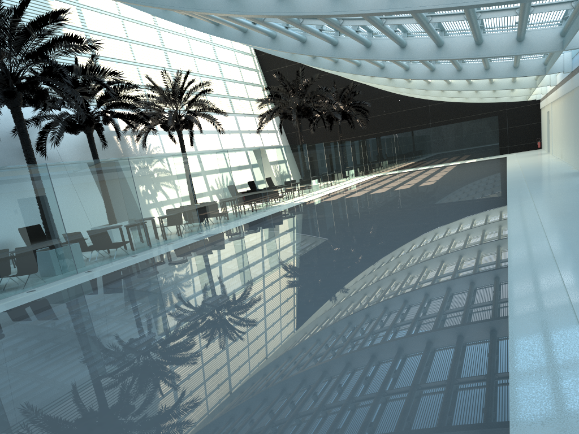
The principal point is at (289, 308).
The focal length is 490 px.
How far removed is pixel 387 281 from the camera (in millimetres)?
6806

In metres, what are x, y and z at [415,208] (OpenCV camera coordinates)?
(3.58, -2.84, 14.03)

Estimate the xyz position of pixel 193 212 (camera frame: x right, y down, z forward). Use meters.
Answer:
(-3.25, -3.23, 16.61)

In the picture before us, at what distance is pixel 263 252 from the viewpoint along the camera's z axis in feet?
36.0

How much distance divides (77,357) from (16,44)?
29.7 feet

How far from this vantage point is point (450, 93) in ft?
96.0

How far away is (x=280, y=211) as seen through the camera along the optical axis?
20.6 m

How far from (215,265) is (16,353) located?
4.64m

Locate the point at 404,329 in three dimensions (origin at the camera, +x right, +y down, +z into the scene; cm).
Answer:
(115, 21, 492)

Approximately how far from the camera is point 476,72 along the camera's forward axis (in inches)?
708

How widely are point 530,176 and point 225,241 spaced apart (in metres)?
11.0

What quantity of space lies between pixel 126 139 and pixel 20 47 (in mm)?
12652

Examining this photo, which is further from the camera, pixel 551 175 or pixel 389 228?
pixel 551 175

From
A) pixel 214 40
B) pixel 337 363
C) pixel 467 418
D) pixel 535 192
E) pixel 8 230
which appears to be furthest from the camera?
pixel 214 40

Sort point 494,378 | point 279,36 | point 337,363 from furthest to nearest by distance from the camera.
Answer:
point 279,36 > point 337,363 > point 494,378

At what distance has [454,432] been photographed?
10.1 feet

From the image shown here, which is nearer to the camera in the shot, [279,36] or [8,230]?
[8,230]

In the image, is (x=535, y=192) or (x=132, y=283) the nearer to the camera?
(x=132, y=283)

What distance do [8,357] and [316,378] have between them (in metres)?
4.34

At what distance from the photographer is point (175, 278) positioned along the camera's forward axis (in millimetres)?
9665

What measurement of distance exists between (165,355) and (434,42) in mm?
11211

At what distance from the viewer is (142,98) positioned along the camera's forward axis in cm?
2544

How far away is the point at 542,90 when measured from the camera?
27.4 metres
